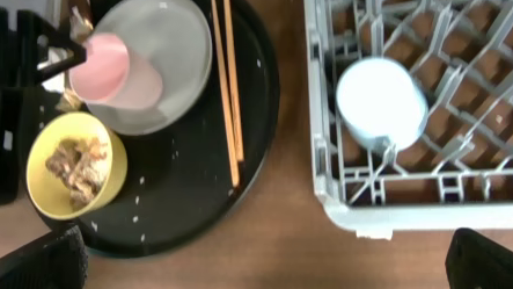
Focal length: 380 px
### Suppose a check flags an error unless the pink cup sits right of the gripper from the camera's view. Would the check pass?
No.

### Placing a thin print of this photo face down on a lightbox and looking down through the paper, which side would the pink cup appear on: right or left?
Right.

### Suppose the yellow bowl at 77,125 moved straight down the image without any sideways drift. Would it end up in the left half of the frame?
Yes.

